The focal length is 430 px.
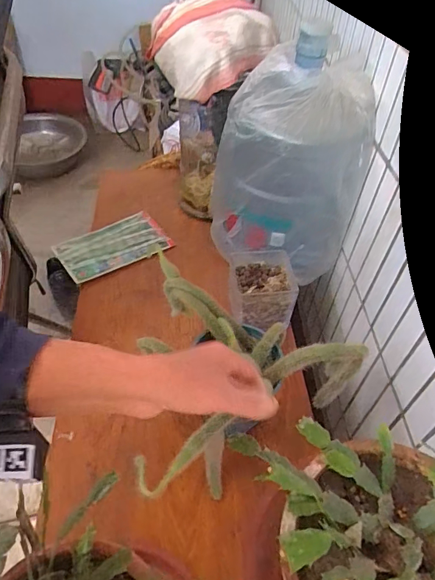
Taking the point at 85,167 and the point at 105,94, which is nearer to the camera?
the point at 85,167

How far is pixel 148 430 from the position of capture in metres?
0.719

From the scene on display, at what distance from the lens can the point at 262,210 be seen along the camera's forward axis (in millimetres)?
855

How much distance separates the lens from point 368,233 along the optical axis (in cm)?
82.8

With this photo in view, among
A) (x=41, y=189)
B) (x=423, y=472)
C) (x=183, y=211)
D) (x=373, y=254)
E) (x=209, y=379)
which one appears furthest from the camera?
(x=41, y=189)

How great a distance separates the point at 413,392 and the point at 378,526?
33.2 centimetres

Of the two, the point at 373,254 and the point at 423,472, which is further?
the point at 373,254

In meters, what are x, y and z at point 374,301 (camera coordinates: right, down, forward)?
(0.291, 0.021, 0.790)

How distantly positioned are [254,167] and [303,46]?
22.9cm

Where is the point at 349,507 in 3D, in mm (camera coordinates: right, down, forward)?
(108, 179, 349)

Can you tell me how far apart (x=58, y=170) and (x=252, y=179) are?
140.8cm

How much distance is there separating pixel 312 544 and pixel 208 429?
0.660 ft

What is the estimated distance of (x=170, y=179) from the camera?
4.056 ft

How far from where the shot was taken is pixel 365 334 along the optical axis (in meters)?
0.829

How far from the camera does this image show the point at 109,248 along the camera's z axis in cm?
102.4

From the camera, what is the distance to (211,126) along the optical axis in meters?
1.071

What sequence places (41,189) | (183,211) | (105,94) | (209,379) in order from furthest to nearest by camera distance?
(105,94)
(41,189)
(183,211)
(209,379)

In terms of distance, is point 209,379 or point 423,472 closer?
point 209,379

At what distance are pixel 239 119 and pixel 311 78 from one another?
5.60 inches

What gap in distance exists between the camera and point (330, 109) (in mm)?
735

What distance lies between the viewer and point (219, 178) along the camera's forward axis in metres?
0.987

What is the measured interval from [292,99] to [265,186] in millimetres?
158

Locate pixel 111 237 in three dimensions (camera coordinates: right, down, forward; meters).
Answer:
(-0.261, -0.130, 1.052)
